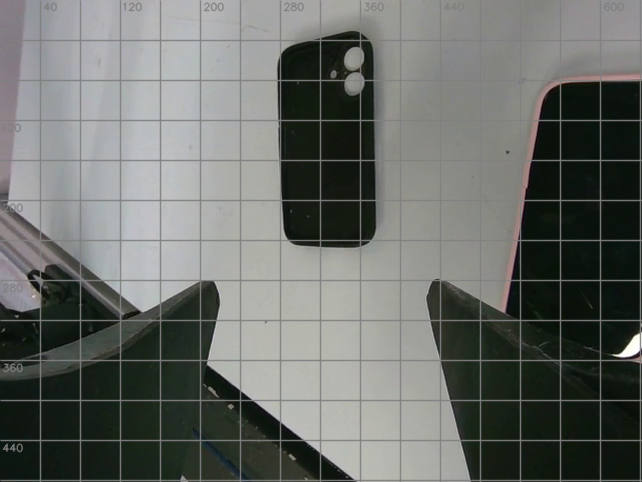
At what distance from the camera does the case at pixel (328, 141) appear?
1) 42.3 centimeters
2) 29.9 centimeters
2
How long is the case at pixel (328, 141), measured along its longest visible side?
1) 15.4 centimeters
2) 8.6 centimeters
1
